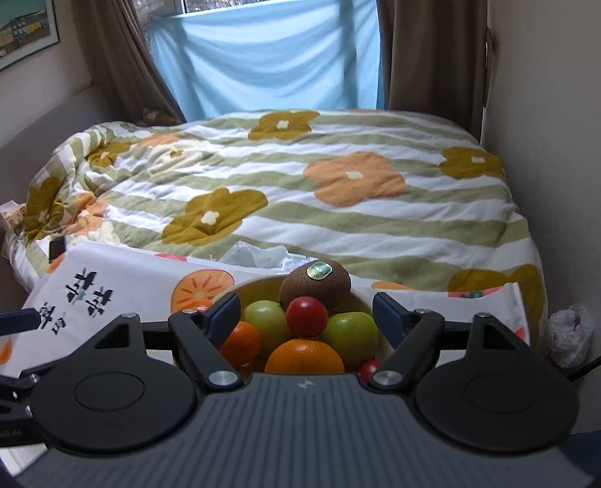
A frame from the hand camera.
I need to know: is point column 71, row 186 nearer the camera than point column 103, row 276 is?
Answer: no
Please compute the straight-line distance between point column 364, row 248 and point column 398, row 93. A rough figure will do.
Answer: Roughly 38 inches in a straight line.
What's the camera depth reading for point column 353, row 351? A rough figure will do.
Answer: Point column 353, row 351 sits about 8 inches away.
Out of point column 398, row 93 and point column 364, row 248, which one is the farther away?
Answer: point column 398, row 93
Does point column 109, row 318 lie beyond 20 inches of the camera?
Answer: no
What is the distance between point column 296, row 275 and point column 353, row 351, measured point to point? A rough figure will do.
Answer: I get 3 inches.
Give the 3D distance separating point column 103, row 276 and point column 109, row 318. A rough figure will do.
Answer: Around 4 inches.
